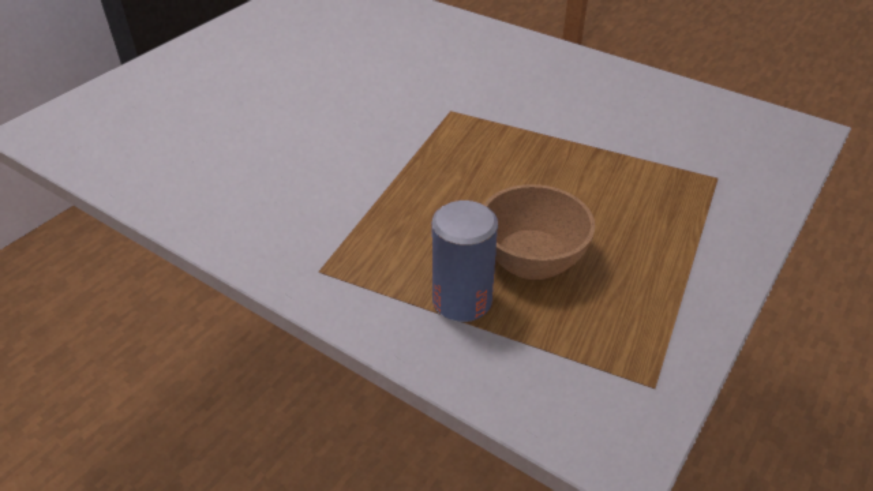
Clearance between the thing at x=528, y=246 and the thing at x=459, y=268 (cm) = 1.3 centimetres
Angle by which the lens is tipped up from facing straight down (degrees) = 47°
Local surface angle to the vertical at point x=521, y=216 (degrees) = 30°
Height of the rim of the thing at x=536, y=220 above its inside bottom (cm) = 5.0 centimetres
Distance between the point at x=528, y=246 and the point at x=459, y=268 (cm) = 16.2 centimetres
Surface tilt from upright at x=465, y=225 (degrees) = 90°
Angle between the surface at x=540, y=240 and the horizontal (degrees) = 0°
